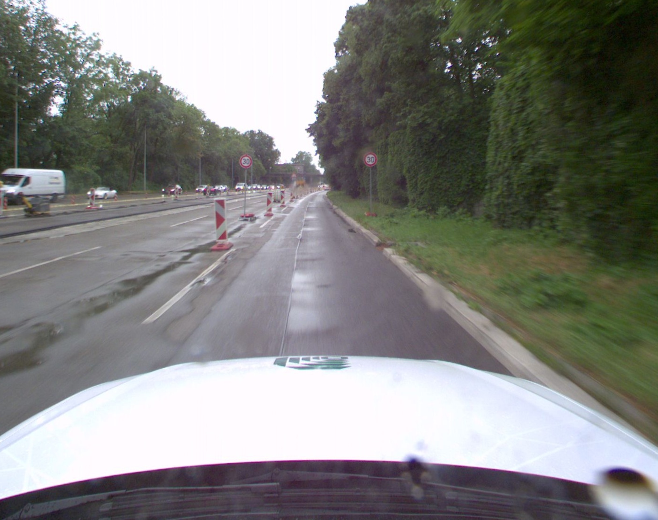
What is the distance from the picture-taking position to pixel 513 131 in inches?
456

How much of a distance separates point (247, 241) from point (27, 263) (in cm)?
534

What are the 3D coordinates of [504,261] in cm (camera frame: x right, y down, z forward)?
(277, -2, 751)

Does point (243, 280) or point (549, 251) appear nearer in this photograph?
point (243, 280)

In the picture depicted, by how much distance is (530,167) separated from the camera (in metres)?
10.9

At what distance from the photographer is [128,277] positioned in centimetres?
778

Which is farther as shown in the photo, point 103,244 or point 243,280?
point 103,244

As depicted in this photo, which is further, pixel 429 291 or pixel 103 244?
pixel 103 244

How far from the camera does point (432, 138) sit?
1873 centimetres

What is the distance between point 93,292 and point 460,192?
16062 millimetres

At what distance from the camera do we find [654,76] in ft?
21.3

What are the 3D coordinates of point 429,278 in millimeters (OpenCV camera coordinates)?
(1516, 243, 7135)

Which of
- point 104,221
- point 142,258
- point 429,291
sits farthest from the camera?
point 104,221

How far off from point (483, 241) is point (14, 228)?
15.0 metres

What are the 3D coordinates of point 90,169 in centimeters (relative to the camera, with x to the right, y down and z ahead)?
(-2810, -1043, 5137)

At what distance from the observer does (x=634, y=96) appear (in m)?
6.80

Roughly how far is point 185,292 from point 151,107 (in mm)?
59429

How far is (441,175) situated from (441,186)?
47 cm

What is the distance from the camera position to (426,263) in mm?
8302

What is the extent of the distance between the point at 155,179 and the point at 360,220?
202 feet

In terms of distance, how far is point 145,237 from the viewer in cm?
1344

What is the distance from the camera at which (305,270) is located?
332 inches

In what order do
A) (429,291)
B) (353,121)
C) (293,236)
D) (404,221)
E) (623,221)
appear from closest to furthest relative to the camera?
(429,291) < (623,221) < (293,236) < (404,221) < (353,121)
